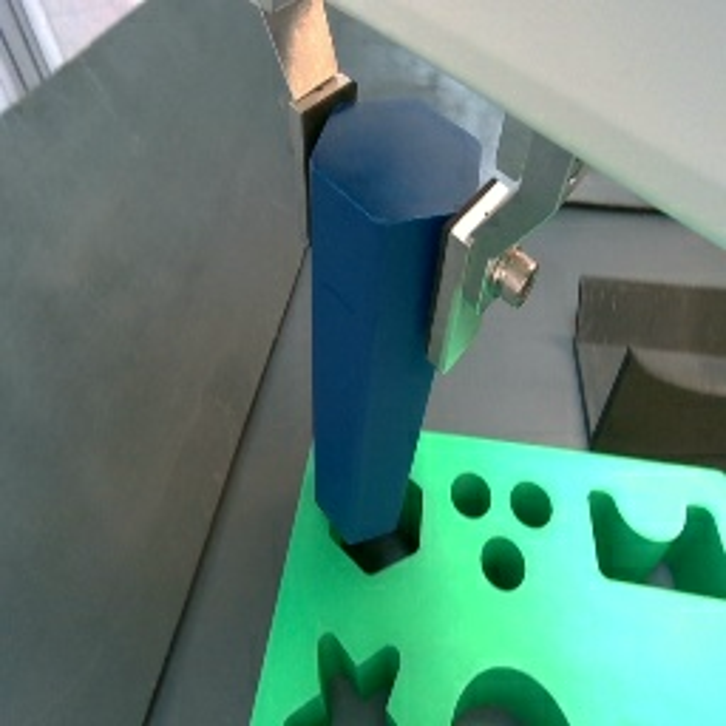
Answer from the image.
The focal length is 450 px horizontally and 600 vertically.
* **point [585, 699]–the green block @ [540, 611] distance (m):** 0.03
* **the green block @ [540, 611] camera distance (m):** 0.21
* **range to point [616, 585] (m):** 0.21
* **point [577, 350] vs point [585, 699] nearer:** point [585, 699]
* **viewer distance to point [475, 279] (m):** 0.12
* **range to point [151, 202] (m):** 0.33
